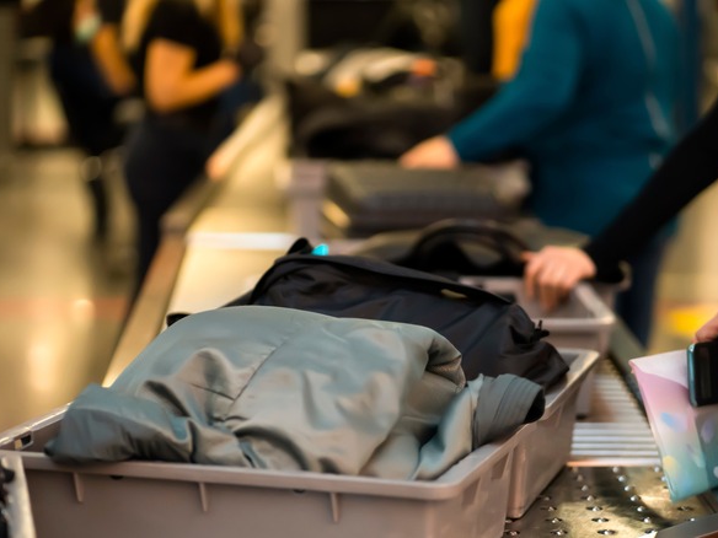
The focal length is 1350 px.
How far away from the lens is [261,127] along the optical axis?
19.4 ft

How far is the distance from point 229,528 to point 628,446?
78cm

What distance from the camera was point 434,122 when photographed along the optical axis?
4.37 metres

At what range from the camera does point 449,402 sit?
4.39 ft

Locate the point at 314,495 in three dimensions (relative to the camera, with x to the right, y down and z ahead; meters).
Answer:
(-0.04, 0.20, 1.22)

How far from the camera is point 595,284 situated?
7.67 feet

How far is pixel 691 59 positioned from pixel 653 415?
197 inches

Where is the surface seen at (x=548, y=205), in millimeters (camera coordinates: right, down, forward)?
(502, -167, 3562)

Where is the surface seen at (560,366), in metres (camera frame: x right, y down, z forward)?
(0.24, 0.12, 1.62)

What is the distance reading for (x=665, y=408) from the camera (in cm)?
156

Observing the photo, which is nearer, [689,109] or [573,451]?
[573,451]

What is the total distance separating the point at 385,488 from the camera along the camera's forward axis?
1183 mm

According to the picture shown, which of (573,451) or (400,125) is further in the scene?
(400,125)

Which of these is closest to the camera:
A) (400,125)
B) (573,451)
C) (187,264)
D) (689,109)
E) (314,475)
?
(314,475)

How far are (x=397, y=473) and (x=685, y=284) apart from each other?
232 inches

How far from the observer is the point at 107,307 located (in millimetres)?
6443

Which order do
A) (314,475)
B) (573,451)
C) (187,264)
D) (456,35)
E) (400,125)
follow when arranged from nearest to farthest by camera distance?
(314,475), (573,451), (187,264), (400,125), (456,35)

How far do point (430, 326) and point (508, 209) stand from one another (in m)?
1.54

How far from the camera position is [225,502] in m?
1.24

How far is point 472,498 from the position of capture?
1296 millimetres

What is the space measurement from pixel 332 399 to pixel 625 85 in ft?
7.53

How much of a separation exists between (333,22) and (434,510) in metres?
8.38
